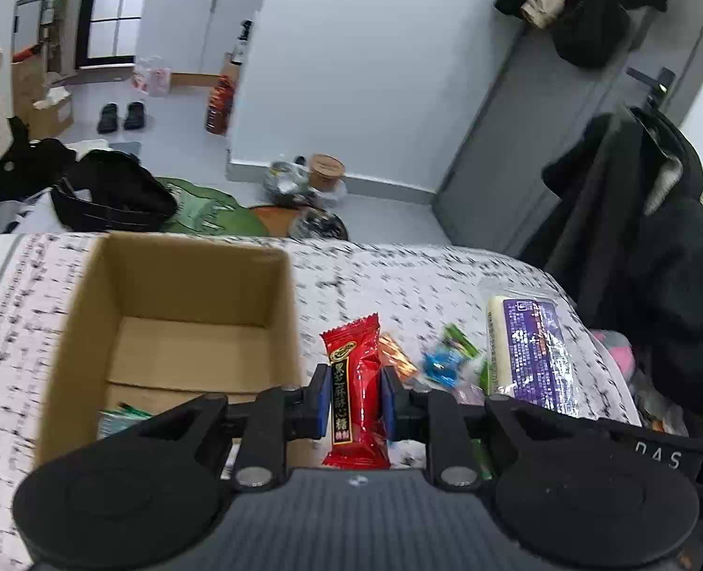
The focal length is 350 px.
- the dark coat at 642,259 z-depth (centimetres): 38.1
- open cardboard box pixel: 190,282
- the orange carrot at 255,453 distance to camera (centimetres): Not in the image
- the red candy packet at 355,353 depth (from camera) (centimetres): 14.6
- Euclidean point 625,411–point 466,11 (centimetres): 131.1
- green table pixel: Can't see any green table
